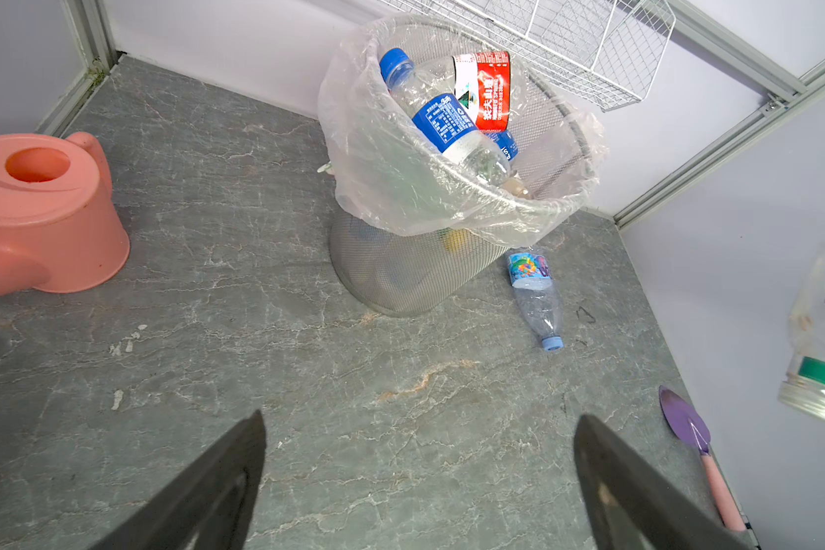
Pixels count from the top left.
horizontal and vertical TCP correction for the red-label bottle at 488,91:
3.4 inches to the right, 2.7 inches up
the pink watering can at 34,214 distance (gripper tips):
14.2 inches
